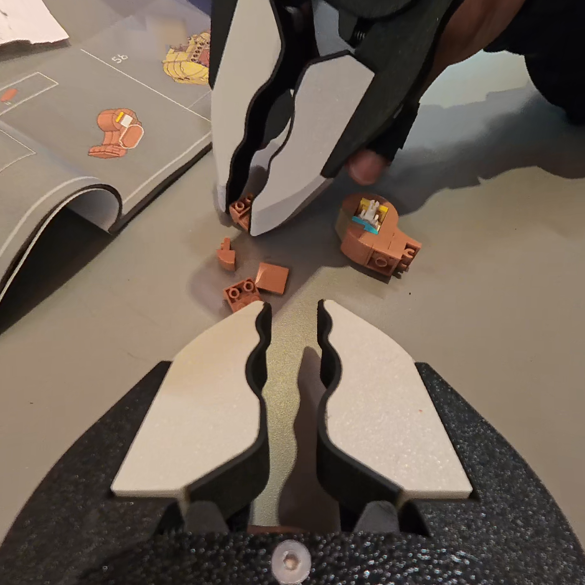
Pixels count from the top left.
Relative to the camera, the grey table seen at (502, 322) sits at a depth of 7.3 inches.
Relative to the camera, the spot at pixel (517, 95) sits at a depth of 11.6 inches.
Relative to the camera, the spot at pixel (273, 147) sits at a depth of 9.2 inches.
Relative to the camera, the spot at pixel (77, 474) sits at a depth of 2.4 inches.
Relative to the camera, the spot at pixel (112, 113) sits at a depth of 9.0 inches.
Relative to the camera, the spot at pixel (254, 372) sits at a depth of 3.8 inches.
